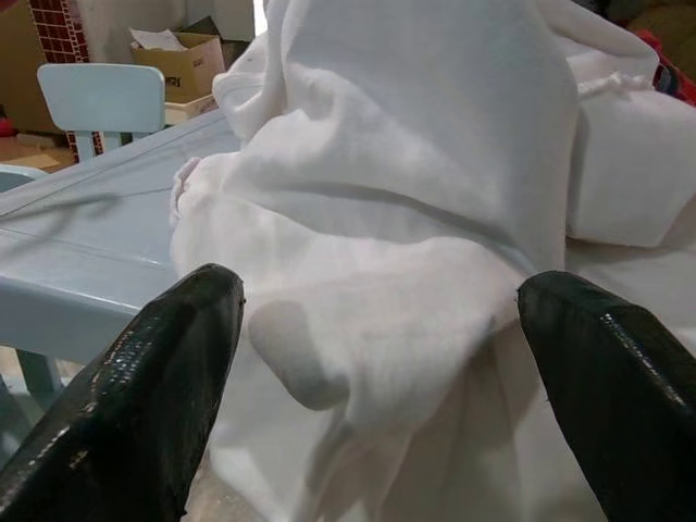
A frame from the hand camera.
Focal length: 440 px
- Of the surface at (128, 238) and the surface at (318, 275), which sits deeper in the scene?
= surface at (128, 238)
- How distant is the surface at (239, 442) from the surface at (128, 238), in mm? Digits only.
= 142
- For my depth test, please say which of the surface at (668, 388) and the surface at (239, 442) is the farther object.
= surface at (239, 442)
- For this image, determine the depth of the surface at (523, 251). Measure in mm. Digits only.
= 127
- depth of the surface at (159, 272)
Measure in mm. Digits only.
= 197
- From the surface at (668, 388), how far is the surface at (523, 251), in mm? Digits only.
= 69
